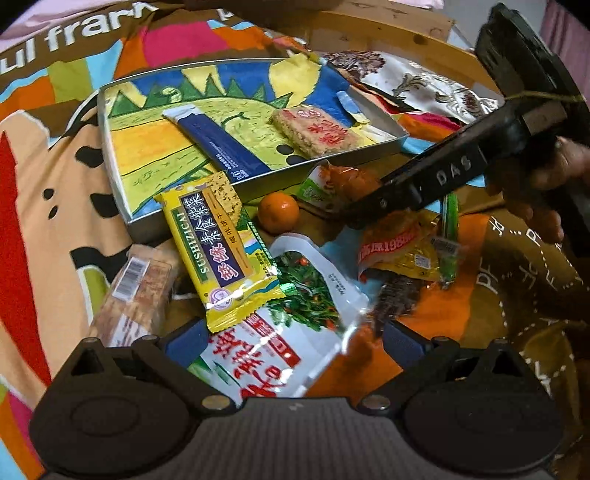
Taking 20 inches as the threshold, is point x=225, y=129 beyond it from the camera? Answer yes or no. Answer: no
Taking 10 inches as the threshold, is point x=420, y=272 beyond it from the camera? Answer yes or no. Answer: no
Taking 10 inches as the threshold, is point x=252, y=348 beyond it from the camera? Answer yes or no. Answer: no
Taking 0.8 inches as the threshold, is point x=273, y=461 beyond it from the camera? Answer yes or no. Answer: yes
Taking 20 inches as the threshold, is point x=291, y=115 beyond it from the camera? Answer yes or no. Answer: no
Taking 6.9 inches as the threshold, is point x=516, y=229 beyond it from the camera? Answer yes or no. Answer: yes
